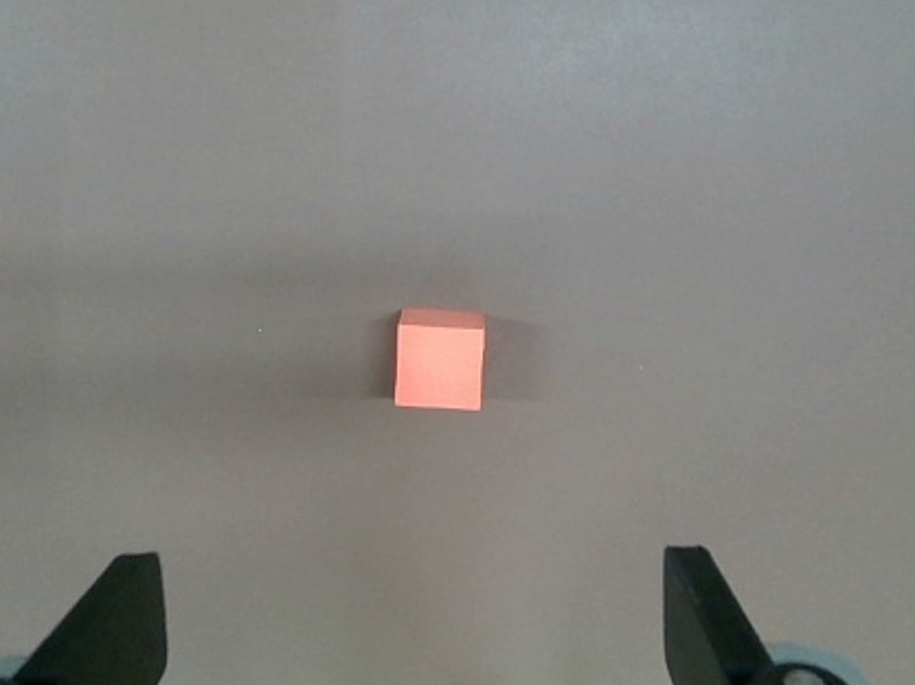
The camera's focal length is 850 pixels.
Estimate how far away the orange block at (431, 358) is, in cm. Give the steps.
Real size ≈ 5.9 cm
Opposite edges: (399, 357), (482, 361)
Size in pixels = sqrt((482 - 399)^2 + (361 - 357)^2) = 83 px
Distance from the camera = focal length * real size / size in pixels = 850 * 5.9 / 83 = 60.4 cm
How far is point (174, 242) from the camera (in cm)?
64.9
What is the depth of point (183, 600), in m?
0.694
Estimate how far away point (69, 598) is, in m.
0.692
